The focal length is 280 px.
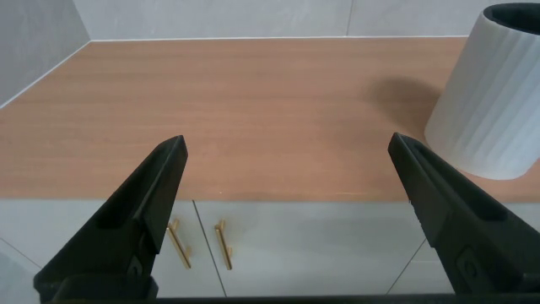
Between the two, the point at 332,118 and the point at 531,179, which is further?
the point at 332,118

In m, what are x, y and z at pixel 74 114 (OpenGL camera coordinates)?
(-0.415, 0.087, -0.583)

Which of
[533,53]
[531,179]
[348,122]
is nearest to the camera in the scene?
[533,53]

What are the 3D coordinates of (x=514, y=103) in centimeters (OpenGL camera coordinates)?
(28.5, 6.0, -31.7)

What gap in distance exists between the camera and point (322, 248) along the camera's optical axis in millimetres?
506

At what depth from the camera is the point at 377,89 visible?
611 millimetres

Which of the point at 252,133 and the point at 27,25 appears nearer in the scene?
the point at 252,133

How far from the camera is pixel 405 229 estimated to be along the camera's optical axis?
44.8 centimetres

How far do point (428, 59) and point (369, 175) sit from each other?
18.92 inches

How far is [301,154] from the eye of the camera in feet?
1.547

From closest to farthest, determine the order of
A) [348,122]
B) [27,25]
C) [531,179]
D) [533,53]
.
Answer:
[533,53]
[531,179]
[348,122]
[27,25]

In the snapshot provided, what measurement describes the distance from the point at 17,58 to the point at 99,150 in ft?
1.318

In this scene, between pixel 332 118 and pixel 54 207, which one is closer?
pixel 54 207

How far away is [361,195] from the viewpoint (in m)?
0.402

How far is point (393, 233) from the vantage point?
0.458 meters

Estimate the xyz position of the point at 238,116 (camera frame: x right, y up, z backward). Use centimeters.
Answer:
(-6.2, 7.9, -55.6)

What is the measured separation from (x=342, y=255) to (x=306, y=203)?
19.8cm

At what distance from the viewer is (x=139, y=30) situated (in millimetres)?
844

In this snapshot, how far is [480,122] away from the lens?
1.147 feet

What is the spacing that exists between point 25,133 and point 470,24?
3.787 ft

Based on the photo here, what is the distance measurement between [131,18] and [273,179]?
0.726m

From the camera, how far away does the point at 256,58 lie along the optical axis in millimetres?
741

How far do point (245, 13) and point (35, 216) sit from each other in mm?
697
